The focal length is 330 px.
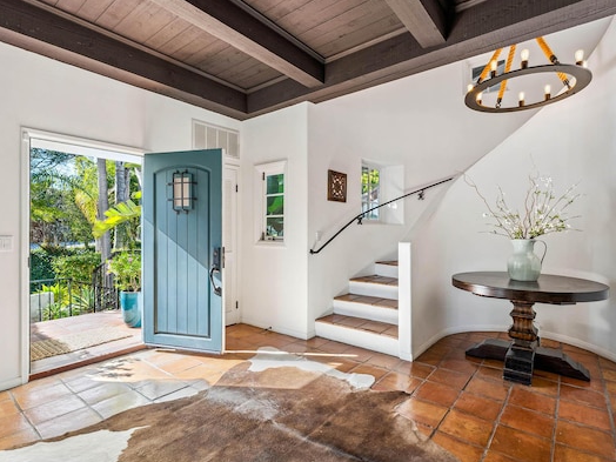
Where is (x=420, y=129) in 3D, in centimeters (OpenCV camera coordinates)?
(172, -154, 490)

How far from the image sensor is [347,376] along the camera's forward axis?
283 centimetres

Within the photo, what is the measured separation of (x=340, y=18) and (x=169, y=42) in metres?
1.58

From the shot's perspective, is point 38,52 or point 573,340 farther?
point 573,340

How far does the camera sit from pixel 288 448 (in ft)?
6.36

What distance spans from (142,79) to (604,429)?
180 inches

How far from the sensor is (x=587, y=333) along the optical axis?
10.8ft

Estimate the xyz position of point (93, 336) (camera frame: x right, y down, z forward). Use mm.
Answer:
(-2463, 1222, 4069)

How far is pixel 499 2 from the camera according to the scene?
2.16 metres

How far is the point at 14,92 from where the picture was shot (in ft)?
9.25

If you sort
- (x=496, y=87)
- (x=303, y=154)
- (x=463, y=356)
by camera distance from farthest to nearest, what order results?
1. (x=496, y=87)
2. (x=303, y=154)
3. (x=463, y=356)

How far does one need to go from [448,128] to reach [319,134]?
86.9 inches

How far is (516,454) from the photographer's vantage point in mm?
1788

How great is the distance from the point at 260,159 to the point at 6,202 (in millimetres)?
2399

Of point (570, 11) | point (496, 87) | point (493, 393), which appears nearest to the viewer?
point (570, 11)

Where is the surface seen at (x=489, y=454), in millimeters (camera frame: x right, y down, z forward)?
(1027, 1256, 1802)

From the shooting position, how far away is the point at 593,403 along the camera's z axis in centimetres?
226

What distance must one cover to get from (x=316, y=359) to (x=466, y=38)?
301 centimetres

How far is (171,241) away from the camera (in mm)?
3590

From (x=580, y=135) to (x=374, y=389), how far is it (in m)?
3.37

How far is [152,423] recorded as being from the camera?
2234 millimetres

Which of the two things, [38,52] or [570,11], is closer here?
[570,11]

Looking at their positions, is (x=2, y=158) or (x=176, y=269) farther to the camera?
(x=176, y=269)
